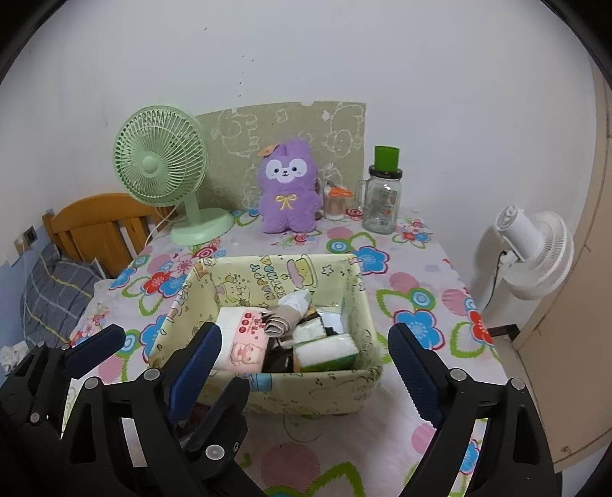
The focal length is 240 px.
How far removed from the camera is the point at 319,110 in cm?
47.4

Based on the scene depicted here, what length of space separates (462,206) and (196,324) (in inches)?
28.35

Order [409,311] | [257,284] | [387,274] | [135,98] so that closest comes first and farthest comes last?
1. [257,284]
2. [409,311]
3. [387,274]
4. [135,98]

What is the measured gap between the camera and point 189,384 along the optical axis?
0.239 ft

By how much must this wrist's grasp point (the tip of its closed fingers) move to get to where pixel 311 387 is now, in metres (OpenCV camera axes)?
(0.004, 0.054, 0.024)

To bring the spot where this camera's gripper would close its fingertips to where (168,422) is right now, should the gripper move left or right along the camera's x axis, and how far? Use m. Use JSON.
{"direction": "left", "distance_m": 0.042}

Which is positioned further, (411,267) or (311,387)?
(411,267)

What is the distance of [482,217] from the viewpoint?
582mm

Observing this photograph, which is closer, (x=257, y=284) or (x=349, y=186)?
(x=257, y=284)

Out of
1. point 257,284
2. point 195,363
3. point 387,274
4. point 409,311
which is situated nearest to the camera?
point 195,363

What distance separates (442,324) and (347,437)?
0.207 metres

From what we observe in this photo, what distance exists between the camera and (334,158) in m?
0.543

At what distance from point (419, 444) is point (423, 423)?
0.025 m

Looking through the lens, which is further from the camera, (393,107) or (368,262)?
(393,107)

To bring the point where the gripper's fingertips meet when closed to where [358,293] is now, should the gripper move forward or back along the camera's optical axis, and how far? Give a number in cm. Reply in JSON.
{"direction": "forward", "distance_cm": 9.4}

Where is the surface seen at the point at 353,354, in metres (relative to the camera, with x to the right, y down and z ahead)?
(0.041, 0.078, 0.186)

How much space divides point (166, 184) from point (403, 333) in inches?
17.68

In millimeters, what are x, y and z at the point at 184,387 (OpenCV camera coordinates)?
(-43, 46, 69)

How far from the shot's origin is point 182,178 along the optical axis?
1.242ft

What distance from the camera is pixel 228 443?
0.225 feet

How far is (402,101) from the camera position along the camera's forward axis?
1.427ft

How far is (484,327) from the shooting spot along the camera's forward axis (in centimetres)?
27.4

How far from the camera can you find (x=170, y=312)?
205 mm

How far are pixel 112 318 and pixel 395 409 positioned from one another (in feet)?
1.514

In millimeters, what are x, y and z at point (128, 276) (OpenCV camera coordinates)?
(-384, 32, 409)

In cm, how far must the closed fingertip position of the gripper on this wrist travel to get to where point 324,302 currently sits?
17.0

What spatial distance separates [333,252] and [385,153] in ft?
0.729
